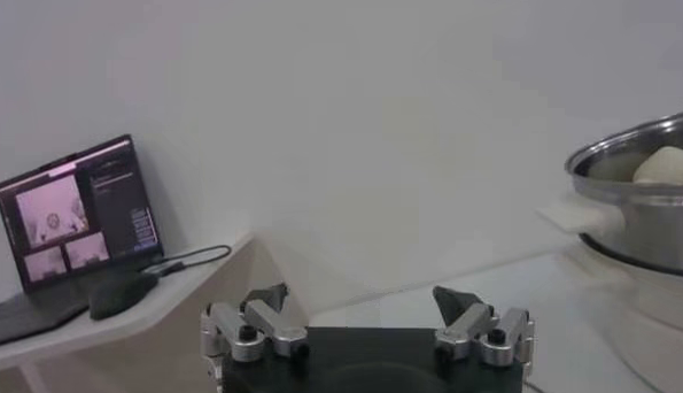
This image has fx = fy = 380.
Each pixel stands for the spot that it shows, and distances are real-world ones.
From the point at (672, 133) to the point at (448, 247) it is 376 millimeters.
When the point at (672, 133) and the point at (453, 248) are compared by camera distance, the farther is the point at (453, 248).
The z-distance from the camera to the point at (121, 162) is 746 millimeters.
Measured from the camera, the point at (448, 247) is 710 millimeters away.
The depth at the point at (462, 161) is 675 millimeters.
